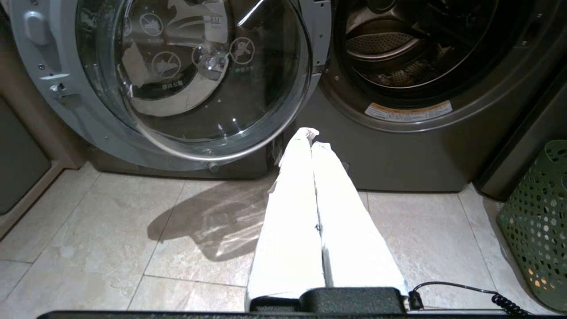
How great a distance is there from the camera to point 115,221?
1.00 m

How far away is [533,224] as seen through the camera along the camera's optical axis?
2.653 ft

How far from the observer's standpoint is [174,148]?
505 mm

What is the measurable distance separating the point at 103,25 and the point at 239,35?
0.33 meters

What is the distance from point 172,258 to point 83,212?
405 millimetres

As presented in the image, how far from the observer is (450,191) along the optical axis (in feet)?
3.47

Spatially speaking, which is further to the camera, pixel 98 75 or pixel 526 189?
pixel 526 189

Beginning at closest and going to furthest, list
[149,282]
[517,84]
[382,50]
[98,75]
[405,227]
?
[98,75] → [517,84] → [149,282] → [405,227] → [382,50]

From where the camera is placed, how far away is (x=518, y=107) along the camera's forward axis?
794mm

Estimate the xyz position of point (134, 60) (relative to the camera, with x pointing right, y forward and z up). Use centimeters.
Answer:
(-26.0, 50.9, 18.2)

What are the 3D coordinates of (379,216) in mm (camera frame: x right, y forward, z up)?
(342, 1003, -185)

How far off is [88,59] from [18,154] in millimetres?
757

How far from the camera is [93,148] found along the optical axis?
3.283 ft

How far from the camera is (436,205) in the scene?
103.5cm

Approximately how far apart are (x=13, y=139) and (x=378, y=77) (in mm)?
1297

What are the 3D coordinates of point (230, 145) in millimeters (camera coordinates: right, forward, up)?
(-109, 610, 37)

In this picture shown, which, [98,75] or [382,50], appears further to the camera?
[382,50]

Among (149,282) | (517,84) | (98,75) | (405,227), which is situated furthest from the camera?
(405,227)

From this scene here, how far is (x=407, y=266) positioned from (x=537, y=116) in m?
0.57

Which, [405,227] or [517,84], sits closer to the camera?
[517,84]

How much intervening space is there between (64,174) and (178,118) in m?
0.64

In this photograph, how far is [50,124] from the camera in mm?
930

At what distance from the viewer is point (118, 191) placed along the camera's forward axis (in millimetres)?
1089
